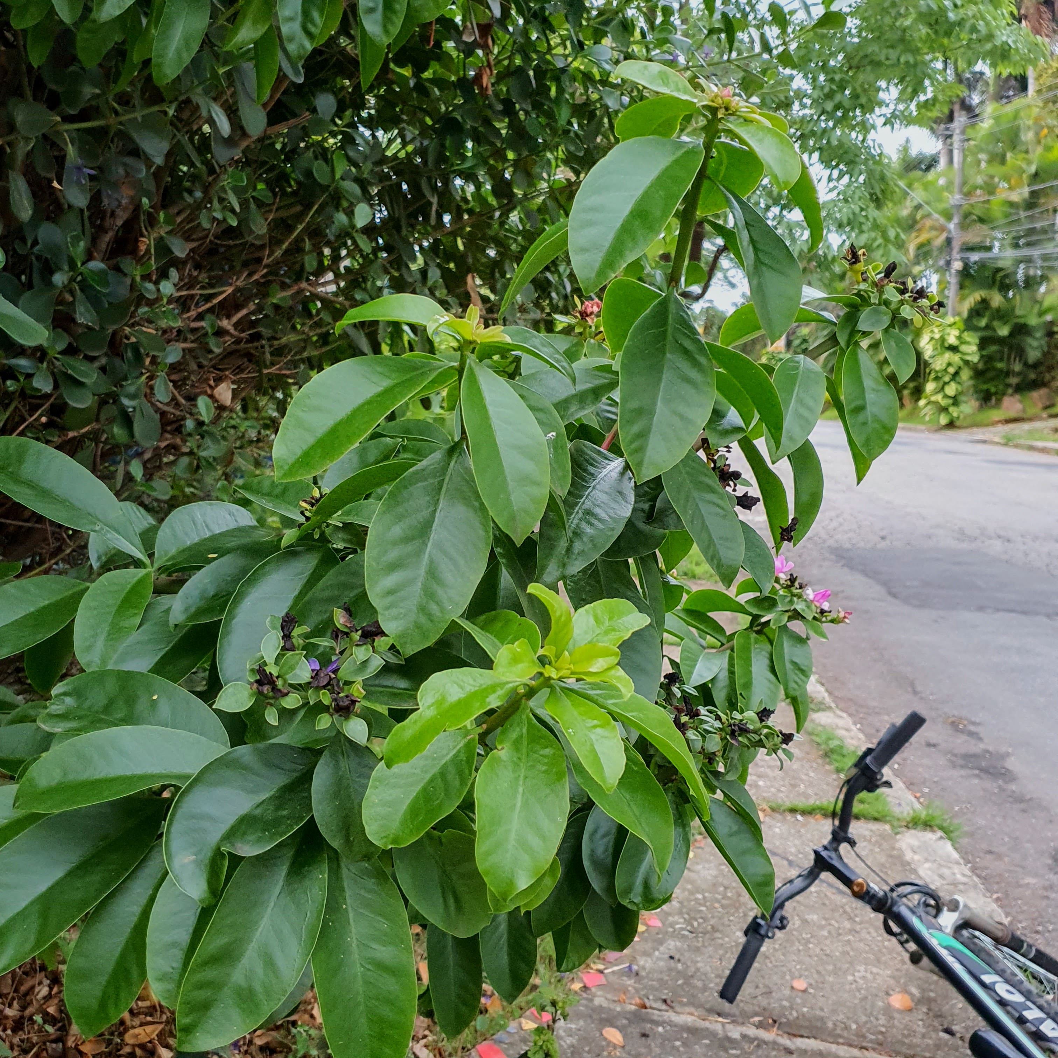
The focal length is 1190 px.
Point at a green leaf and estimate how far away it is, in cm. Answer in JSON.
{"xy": [255, 944], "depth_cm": 76.2}
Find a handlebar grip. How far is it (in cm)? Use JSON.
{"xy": [744, 962], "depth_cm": 152.0}
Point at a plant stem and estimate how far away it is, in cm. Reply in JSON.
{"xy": [692, 205], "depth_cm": 81.5}
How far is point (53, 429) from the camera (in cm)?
122.3
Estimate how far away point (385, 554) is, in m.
0.776
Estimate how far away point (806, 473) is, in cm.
91.0
